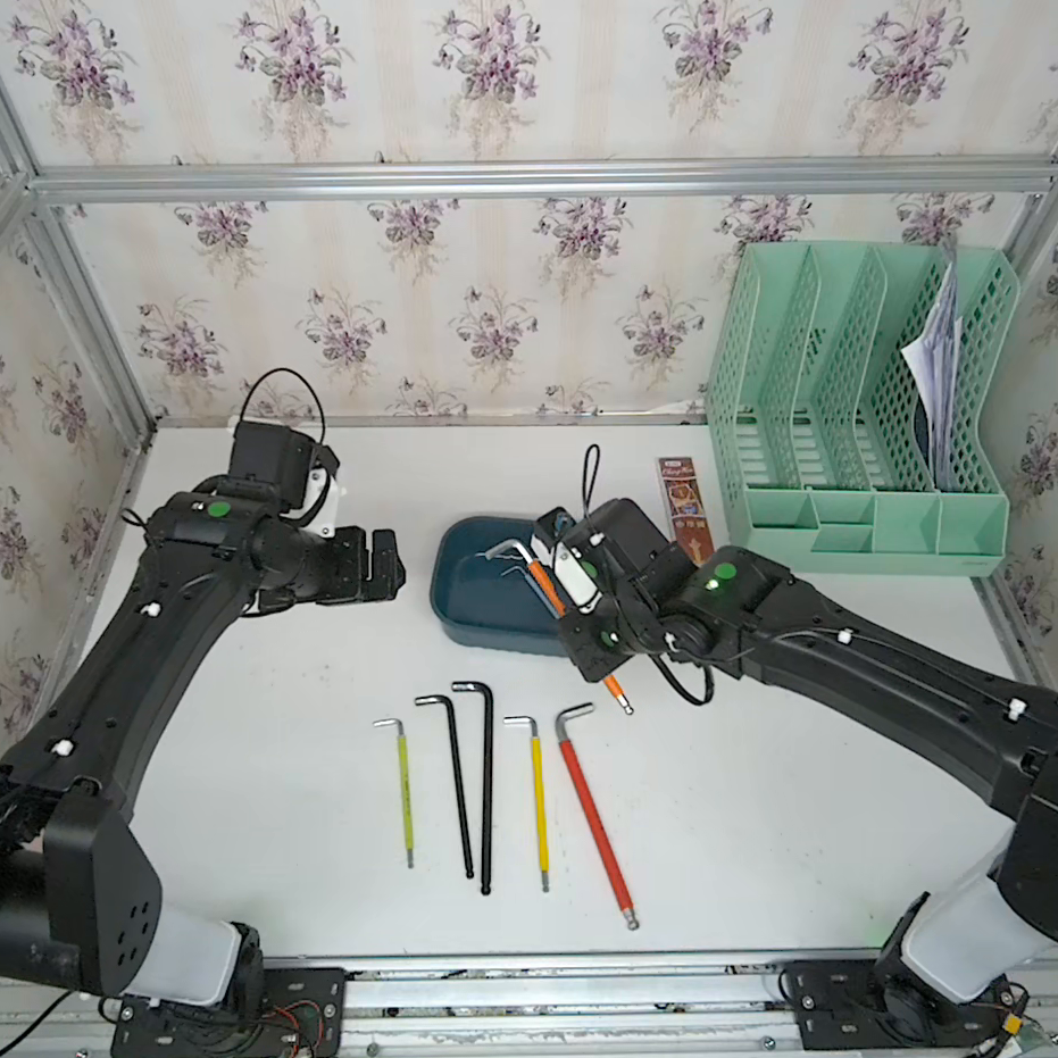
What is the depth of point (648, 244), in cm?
107.2
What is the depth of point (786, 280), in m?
1.103
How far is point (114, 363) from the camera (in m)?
1.151
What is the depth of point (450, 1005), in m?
0.763
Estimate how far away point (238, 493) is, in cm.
63.9
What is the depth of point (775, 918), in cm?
81.4
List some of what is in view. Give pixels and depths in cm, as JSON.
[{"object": "yellow handled hex key", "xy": [540, 767], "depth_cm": 89.5}, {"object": "red handled hex key", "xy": [597, 833], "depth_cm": 84.8}, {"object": "long black hex key", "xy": [486, 833], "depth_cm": 84.6}, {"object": "short black hex key", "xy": [436, 698], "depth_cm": 94.4}, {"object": "mint green file organizer", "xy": [865, 397], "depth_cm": 124.8}, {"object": "green handled hex key", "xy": [407, 819], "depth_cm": 86.4}]
